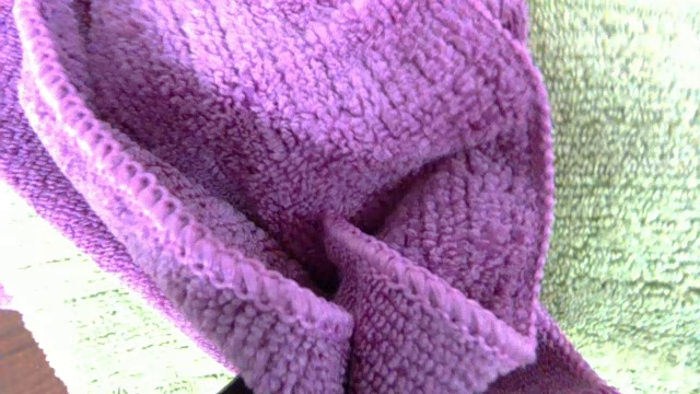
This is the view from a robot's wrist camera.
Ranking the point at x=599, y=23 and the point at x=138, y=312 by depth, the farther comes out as the point at x=138, y=312.
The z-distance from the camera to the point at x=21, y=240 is eleven centimetres.
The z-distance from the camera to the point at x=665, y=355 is nine centimetres.
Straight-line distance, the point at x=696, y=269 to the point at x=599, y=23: six centimetres.
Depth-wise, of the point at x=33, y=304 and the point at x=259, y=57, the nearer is the point at x=259, y=57.
